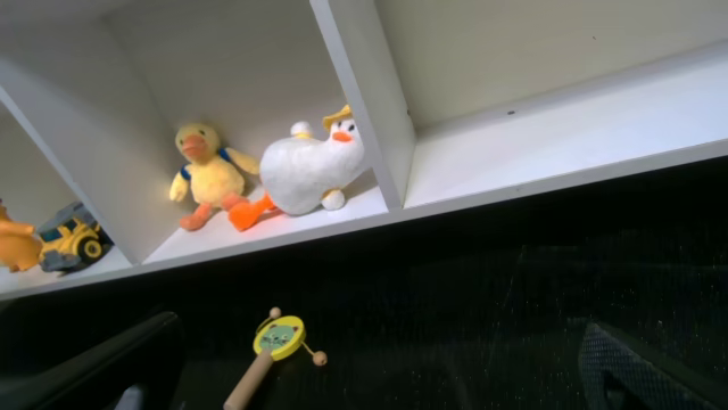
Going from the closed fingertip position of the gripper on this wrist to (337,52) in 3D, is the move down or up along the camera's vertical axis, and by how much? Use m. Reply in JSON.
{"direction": "up", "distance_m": 0.139}

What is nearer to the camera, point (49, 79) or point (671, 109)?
point (671, 109)

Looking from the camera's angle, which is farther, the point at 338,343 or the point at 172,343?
the point at 338,343

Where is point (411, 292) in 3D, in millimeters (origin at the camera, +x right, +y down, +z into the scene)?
(47, 80, 359)

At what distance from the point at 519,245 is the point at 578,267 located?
0.189 feet

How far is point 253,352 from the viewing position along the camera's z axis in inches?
14.38

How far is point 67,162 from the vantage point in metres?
0.375

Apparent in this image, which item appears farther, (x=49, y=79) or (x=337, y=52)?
(x=49, y=79)

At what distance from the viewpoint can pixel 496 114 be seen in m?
0.435

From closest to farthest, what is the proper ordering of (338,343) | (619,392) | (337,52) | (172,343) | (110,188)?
(619,392), (172,343), (337,52), (338,343), (110,188)

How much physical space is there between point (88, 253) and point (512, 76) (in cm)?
57.4

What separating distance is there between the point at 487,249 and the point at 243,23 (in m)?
0.374

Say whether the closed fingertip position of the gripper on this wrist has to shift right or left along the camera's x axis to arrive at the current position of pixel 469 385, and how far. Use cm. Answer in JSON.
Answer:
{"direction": "right", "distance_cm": 7.4}

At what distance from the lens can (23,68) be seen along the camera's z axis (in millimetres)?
357

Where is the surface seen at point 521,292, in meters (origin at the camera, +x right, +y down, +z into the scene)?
(0.134, 0.070, 0.312)

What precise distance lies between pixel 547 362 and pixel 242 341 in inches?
11.25

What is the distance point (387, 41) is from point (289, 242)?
264 mm

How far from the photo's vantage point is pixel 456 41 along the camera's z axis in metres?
0.435

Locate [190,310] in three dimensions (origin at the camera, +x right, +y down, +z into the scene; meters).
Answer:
(-0.220, 0.131, 0.477)

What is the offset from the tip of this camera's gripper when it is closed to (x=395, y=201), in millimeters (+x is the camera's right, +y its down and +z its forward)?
(28, -37, 217)

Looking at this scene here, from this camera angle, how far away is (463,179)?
324mm

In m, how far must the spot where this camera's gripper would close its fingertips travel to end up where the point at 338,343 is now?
0.255

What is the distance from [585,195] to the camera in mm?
388

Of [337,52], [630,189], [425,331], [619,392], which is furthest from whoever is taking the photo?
[630,189]

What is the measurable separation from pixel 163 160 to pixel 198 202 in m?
0.079

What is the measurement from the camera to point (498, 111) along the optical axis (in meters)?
0.443

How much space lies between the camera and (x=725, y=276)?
26.0 cm
